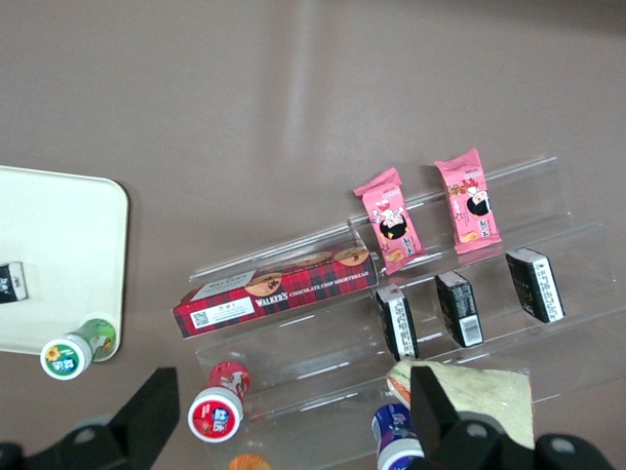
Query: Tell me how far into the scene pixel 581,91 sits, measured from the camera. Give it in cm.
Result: Approximately 53.0cm.
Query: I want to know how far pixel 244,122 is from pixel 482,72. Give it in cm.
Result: Approximately 33.2cm.
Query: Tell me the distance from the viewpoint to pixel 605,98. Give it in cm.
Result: Approximately 53.0cm.
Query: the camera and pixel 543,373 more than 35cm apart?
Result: Yes.
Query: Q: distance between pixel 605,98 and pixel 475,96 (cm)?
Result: Approximately 18.1cm.
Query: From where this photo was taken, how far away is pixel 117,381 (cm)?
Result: Approximately 59.4cm.
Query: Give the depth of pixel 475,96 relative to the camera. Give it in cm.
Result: Approximately 53.4cm.
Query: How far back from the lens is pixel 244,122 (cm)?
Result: Approximately 54.4cm.
